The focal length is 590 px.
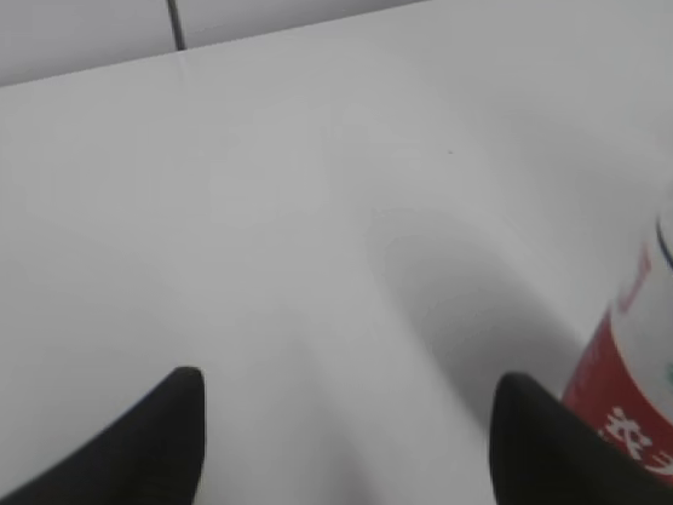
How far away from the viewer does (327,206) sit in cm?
33.5

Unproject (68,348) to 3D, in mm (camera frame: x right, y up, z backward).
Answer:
(-119, -42, -269)

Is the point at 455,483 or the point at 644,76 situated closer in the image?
the point at 455,483

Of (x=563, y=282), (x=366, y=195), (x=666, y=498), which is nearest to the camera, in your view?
(x=666, y=498)

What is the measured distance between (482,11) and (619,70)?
135mm

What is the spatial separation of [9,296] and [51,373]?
57 mm

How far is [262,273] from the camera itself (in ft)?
0.98

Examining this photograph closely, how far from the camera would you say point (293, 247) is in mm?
312

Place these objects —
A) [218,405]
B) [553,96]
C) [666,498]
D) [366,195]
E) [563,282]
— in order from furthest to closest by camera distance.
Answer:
[553,96] → [366,195] → [563,282] → [218,405] → [666,498]

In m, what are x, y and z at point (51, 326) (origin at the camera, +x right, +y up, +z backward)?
(-0.131, -0.034, -0.278)

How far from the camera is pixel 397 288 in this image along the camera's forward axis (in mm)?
290

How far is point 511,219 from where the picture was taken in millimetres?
324

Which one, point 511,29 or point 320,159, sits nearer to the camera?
point 320,159

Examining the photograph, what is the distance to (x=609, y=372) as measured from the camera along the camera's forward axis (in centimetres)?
16.4

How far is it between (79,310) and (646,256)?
242mm

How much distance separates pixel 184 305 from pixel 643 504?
0.24m

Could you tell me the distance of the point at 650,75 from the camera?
43.0 cm

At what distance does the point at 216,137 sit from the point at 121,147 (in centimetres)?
5.9

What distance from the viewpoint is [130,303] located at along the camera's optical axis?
28.7 cm

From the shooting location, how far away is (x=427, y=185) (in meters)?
0.35

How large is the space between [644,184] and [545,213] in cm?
6.7

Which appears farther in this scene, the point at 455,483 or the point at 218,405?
the point at 218,405

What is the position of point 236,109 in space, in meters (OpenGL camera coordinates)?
(-0.069, 0.099, -0.410)
